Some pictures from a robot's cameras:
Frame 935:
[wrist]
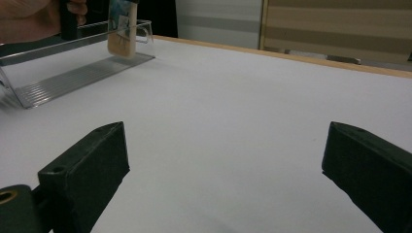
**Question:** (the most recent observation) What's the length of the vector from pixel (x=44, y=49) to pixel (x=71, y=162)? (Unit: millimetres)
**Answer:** Just about 313 millimetres.

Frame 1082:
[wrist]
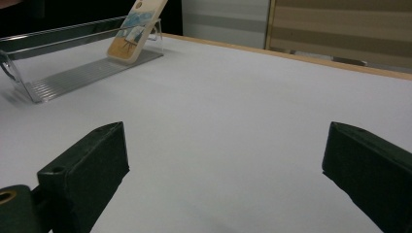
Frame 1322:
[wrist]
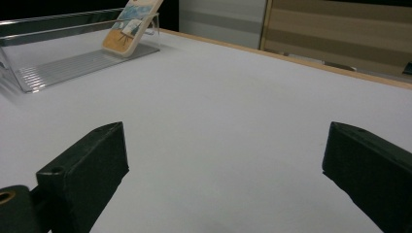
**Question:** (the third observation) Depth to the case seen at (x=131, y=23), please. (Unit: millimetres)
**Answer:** Looks like 406 millimetres.

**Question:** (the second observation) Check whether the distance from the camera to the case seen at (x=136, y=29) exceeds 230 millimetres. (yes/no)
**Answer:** Yes.

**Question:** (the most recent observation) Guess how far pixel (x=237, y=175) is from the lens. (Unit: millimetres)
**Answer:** Its depth is about 183 millimetres.

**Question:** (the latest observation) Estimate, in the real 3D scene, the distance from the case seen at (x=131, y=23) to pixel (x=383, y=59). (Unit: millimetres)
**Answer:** Somewhere around 1360 millimetres.

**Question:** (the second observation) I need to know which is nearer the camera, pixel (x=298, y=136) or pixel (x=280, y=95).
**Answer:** The closer one is pixel (x=298, y=136).

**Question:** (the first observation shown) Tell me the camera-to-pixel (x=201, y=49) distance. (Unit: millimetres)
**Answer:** The depth is 497 millimetres.

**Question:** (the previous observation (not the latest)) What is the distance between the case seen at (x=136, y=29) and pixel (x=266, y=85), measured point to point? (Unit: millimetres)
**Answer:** They're about 275 millimetres apart.

